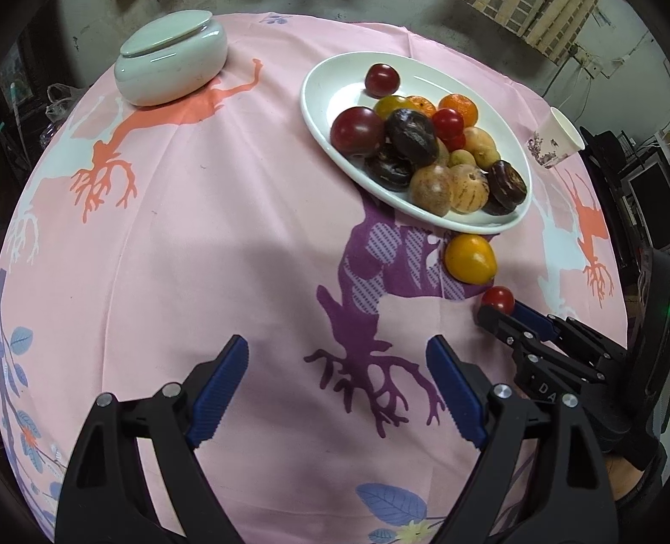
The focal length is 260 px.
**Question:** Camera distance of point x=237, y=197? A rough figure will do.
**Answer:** 18 cm

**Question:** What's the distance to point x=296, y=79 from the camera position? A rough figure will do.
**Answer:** 22 cm

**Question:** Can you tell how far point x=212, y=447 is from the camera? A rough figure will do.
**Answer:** 13 cm

